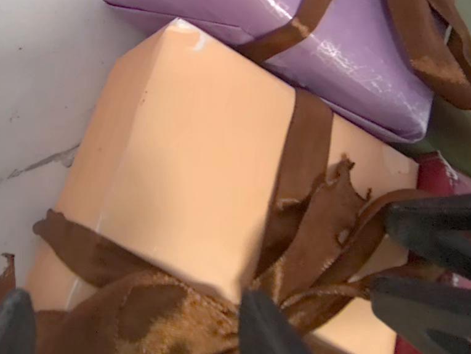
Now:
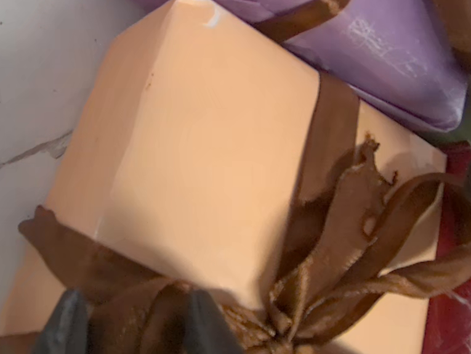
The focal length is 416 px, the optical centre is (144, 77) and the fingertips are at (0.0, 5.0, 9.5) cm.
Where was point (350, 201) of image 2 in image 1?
[325, 213]
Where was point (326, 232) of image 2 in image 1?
[300, 236]
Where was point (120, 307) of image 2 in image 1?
[116, 291]
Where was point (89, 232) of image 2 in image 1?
[92, 227]
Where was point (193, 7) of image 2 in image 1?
[181, 34]
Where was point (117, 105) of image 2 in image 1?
[118, 118]
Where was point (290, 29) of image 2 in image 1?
[268, 51]
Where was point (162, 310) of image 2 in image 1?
[139, 300]
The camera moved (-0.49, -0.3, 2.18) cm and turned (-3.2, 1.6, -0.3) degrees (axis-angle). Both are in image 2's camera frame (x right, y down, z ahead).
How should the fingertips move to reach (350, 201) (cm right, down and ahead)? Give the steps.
Match in image 1: (325, 213)
Lens distortion: small
With the camera's turn undone = (325, 213) rotated by (3.2, -1.6, 0.3) degrees = (308, 187)
Shift in x = 308 - 350 = -42 px
Pixels from centre = 308 - 144 = 164 px
Depth = (focal length * move right - pixels from centre * move ahead) / shift = (416 * (-0.49) - 164 * 2.18) / (-42) = (-203.84 - 357.52) / (-42) = -561.36 / (-42) = 13.4 cm
Right of the camera ≈ 6.7 cm
Down from the camera ≈ 3.7 cm
Offset = (right, down, depth) - fingertips = (6.7, 3.7, 13.4) - (0.0, 5.0, 9.5) = (6.7, -1.3, 3.9) cm
Would closing now pinch that exact spot? no
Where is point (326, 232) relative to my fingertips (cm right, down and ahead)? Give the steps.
Match in image 1: (300, 236)
Lens distortion: small
With the camera's turn undone = (300, 236) rotated by (3.2, -1.6, 0.3) degrees = (283, 209)
Shift in x = 283 - 326 = -43 px
Pixels from centre = 283 - 144 = 139 px
Depth = (focal length * move right - pixels from centre * move ahead) / shift = (416 * (-0.49) - 139 * 2.18) / (-43) = (-203.84 - 303.02) / (-43) = -506.86 / (-43) = 11.8 cm
Right of the camera ≈ 5.2 cm
Down from the camera ≈ 4.1 cm
Offset = (right, down, depth) - fingertips = (5.2, 4.1, 11.8) - (0.0, 5.0, 9.5) = (5.2, -0.9, 2.3) cm
Would closing now pinch that exact spot? no
